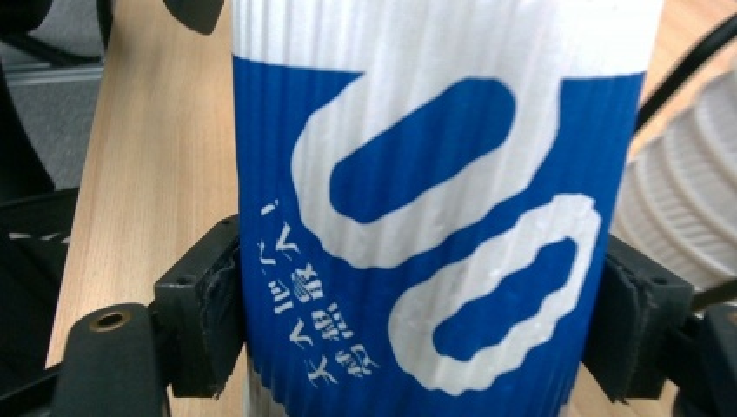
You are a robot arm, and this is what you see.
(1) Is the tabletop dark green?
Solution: No, it's light wood-coloured.
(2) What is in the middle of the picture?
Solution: It is a ridged blue and white paper cup.
(3) Which of these two is further from the camera: the surface at (126, 174), the surface at (287, 344)? Tell me briefly.
Solution: My answer is the surface at (126, 174).
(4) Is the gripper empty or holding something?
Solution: Holding something.
(5) At what distance from the camera does the surface at (65, 294) appear? Tell me briefly.
Solution: 0.178 metres, roughly.
(6) Tell me the distance between the camera and the cup located at (435, 216). Tell me briefly.
Solution: Somewhere near 0.047 metres.
